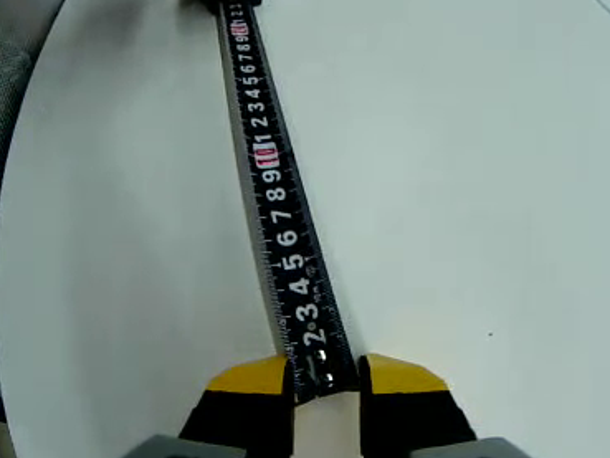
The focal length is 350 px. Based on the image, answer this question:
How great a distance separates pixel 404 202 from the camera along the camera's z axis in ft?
0.498

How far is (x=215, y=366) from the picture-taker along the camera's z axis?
0.133 metres

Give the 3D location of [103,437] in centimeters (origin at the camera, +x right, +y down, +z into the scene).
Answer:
(-9.4, 9.9, 12.2)

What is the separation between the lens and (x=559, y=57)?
0.598 feet

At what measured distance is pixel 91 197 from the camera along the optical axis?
16.4 centimetres

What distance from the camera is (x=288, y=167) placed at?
151 millimetres

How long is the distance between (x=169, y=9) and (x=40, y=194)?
16.8cm

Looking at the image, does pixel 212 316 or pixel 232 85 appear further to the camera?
pixel 232 85

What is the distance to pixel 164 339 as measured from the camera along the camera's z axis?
0.137 m

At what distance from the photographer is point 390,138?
0.164 m

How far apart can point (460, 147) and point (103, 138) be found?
0.199m

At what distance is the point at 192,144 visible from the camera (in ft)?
0.558

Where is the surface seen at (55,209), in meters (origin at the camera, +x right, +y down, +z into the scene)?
(-0.143, -0.007, 0.163)

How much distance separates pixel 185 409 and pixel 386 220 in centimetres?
11.9

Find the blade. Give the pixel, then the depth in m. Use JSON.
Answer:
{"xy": [276, 214], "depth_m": 0.141}

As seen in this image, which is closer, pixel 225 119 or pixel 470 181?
pixel 470 181

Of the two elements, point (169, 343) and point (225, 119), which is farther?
point (225, 119)

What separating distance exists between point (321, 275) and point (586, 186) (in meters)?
0.155
